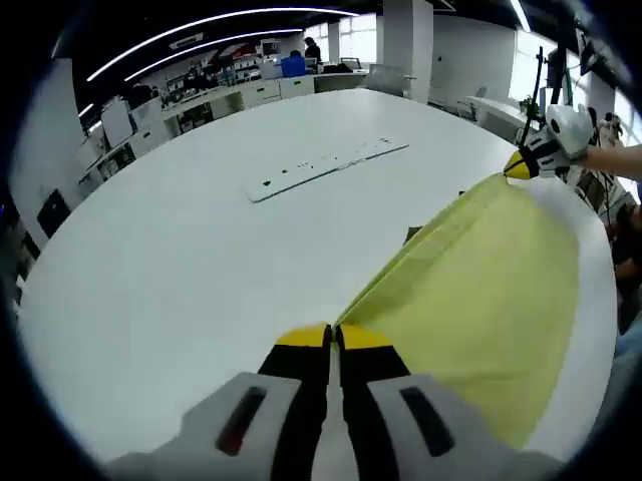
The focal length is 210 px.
Camera-to-long white strip at (326, 168) range? (in metres) Number only.
0.283
What is the depth value of point (185, 302)? (in metres) Number only.
0.149
From the camera's point of view, is point (432, 84) more than 8 meters away? Yes or no?
no
I'd like the distance from the camera to point (256, 254). (in metres) Number only.
0.186
Tell me which of point (426, 82) and the round white tabletop at (181, 272) is more distant from the lens.
point (426, 82)
Which of the pale yellow garment at (482, 301) and point (310, 220) is the camera farther from?
point (310, 220)
What's the range from the camera to point (327, 165)? (in metres) Number only.
0.288
